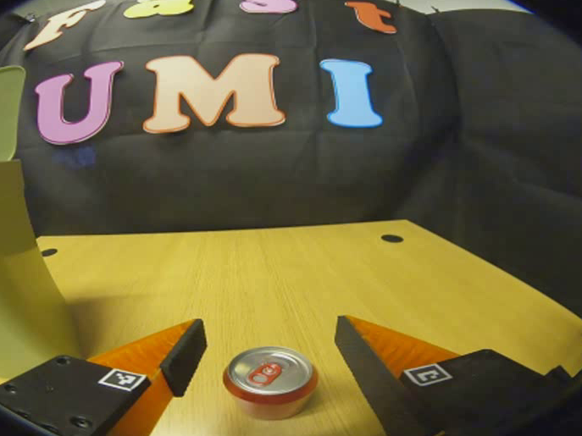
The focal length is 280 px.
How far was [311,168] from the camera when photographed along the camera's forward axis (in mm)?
704

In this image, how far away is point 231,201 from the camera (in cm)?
69.2

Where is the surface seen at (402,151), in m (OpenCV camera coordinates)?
(0.338, -0.223, 0.732)

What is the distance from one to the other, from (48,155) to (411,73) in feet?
3.674

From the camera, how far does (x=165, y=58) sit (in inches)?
21.00

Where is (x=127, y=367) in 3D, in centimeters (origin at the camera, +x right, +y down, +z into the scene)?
(-6.5, 7.0, 7.7)

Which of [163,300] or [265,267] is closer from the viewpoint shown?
[163,300]

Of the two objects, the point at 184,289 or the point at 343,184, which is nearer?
the point at 184,289

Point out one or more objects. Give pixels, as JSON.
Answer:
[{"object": "upright red pop can", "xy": [269, 381]}]

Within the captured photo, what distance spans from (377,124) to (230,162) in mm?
428

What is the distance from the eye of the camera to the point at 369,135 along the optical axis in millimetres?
702

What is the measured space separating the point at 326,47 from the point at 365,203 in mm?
544

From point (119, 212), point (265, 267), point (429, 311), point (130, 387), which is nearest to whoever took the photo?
point (130, 387)

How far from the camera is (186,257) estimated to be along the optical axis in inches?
22.14

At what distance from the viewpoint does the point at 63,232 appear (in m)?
0.607

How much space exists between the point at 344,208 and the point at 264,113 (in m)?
0.370

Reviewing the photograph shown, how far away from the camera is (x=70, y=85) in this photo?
467 mm

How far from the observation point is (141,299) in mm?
396
